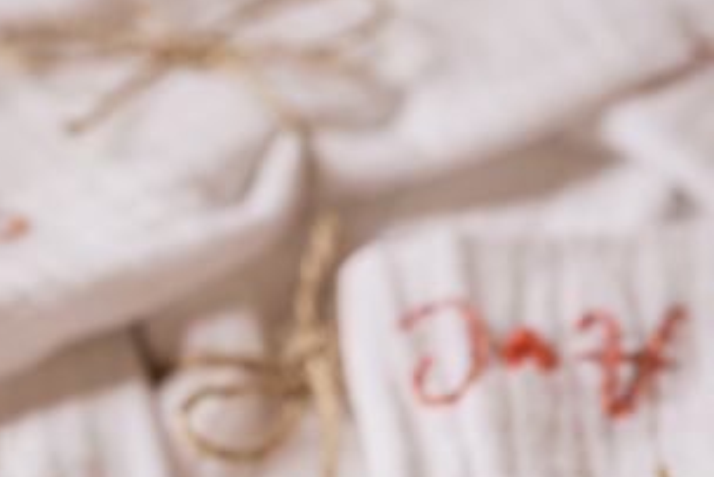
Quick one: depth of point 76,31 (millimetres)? 449 millimetres
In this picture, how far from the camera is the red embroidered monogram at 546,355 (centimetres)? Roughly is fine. 40 centimetres
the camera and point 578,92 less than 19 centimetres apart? no
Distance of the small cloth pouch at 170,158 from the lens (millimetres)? 431 millimetres
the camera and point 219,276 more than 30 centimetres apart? yes
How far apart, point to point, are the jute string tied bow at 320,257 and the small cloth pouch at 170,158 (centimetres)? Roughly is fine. 2 centimetres
